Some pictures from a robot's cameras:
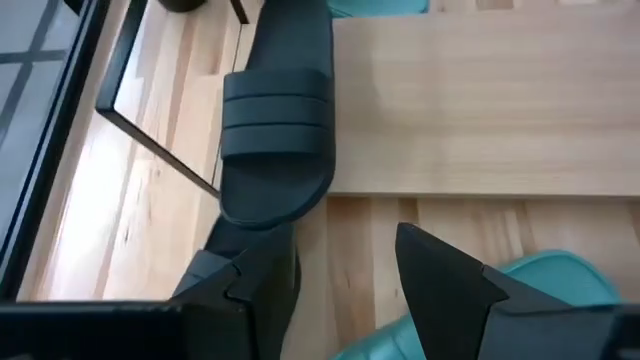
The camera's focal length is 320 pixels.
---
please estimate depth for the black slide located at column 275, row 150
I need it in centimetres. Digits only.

24.4

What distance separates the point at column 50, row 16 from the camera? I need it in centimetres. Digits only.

182.7

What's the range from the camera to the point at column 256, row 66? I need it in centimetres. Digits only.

28.5

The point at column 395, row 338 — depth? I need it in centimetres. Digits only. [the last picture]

24.9

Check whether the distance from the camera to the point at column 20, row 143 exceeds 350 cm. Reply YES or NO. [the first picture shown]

NO

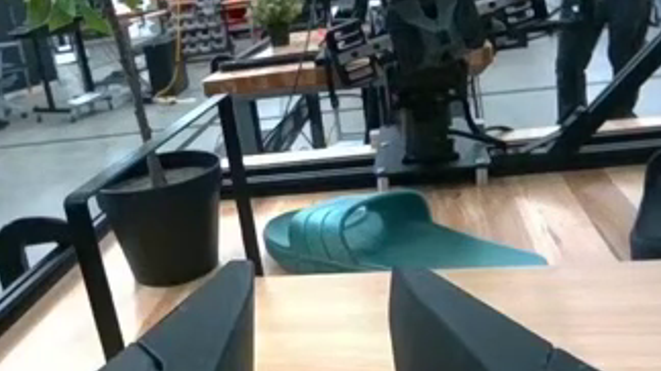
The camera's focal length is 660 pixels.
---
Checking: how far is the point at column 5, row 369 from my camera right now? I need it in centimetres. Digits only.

49.0

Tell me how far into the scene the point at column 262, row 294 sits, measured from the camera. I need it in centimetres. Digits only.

46.3

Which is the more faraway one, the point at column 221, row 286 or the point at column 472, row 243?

point at column 472, row 243

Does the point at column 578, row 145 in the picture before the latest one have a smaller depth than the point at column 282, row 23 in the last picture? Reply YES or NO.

YES

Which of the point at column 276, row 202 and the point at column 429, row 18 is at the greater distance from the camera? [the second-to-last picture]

point at column 429, row 18

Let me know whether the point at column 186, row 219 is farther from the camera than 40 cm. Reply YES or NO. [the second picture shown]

YES

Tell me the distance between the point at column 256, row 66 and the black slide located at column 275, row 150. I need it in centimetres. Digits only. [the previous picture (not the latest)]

9.1

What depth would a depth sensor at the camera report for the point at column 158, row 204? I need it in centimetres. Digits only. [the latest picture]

55.6

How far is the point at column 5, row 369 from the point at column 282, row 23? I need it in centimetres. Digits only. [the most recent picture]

208.2

